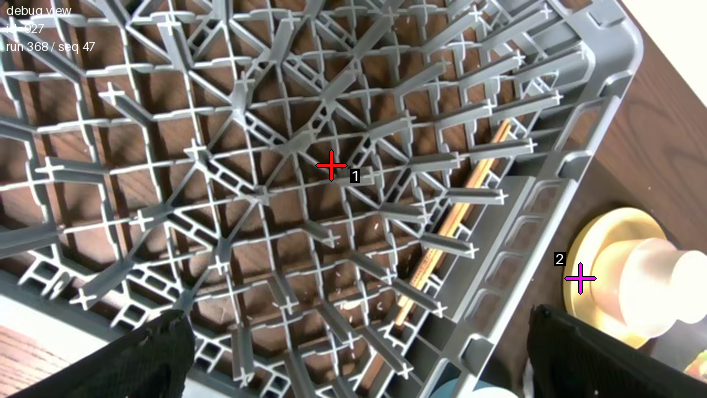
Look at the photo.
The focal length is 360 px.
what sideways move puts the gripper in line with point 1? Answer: Left by 2.1 centimeters.
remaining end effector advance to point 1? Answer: 23.8 centimeters.
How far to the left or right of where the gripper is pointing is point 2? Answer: Right by 26.7 centimeters.
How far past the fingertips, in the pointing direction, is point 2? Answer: 26.8 centimeters.
